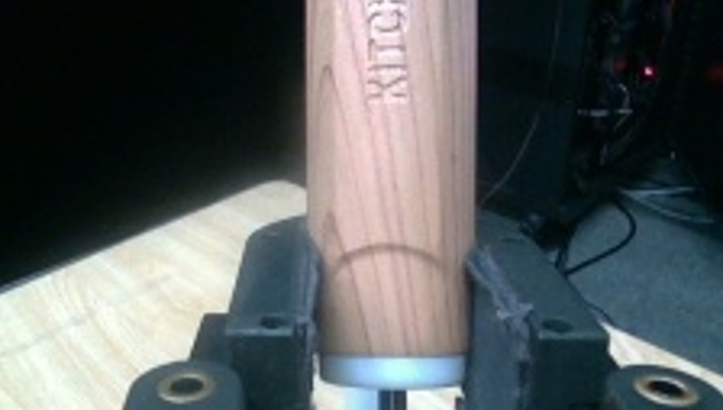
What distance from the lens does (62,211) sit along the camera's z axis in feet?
3.93

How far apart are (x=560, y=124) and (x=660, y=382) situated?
1668mm

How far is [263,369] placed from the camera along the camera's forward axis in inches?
2.98

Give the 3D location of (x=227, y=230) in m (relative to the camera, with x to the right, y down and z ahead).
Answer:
(-0.125, 0.024, 0.642)

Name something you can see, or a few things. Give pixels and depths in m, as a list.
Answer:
- wooden handle (392,104): 0.097 m

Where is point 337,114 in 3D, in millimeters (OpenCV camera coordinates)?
(-4, -12, 98)

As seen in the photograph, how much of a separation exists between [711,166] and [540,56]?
63.0cm

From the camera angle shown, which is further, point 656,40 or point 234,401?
point 656,40

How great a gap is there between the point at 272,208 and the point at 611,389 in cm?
62.2

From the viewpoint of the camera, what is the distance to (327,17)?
3.88 inches

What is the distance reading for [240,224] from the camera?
25.76 inches

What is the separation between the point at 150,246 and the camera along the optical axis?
2.033 ft

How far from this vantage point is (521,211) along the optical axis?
1.81m

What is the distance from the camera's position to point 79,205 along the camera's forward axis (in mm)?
1216

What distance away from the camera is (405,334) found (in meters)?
0.10

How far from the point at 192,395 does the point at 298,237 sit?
3.5cm

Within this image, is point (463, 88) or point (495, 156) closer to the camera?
point (463, 88)

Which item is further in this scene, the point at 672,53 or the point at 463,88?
the point at 672,53
